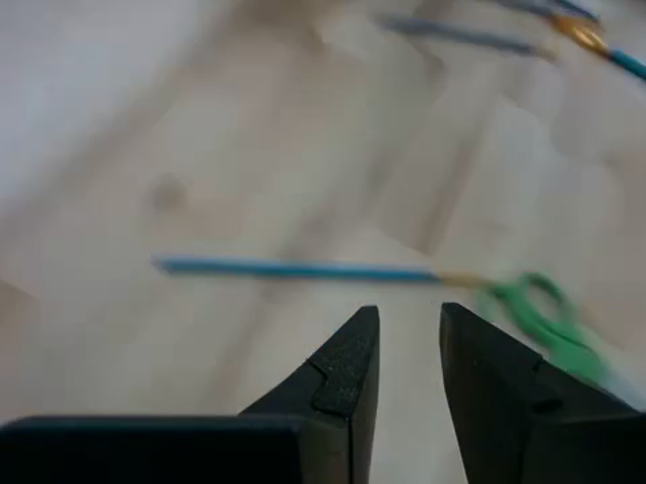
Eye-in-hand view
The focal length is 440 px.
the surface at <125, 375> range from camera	17.8 cm.
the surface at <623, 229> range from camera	26.8 cm.
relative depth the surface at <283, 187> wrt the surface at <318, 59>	-5.0 cm.
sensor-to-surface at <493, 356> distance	7.3 cm.
